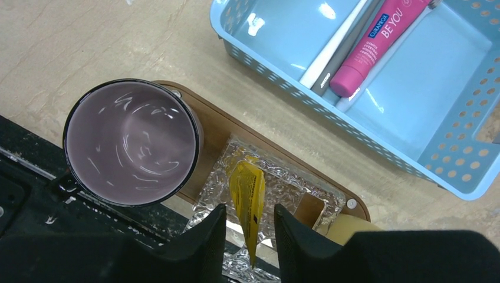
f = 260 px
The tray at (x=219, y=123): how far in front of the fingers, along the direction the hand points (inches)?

5.0

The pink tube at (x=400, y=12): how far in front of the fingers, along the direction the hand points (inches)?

8.4

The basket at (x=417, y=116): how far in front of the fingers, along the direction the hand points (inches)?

6.5

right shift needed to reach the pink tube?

yes

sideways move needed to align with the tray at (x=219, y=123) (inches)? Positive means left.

1.3

